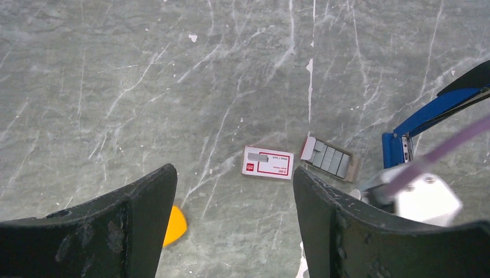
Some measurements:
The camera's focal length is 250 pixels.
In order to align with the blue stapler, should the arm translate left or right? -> right
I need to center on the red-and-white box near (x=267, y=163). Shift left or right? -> right
